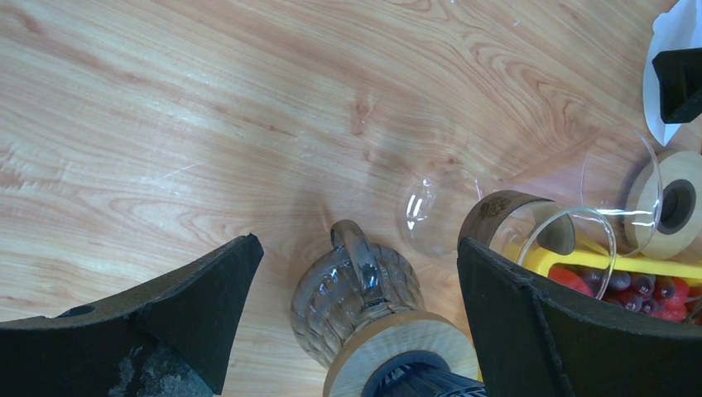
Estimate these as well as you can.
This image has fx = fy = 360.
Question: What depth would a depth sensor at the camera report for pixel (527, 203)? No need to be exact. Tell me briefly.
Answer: Roughly 8 inches.

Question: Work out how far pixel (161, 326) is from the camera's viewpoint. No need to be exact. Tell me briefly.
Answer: About 3 inches.

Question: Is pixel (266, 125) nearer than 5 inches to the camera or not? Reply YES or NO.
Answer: NO

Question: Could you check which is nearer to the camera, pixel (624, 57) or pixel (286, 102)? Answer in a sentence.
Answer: Pixel (286, 102) is nearer the lens.

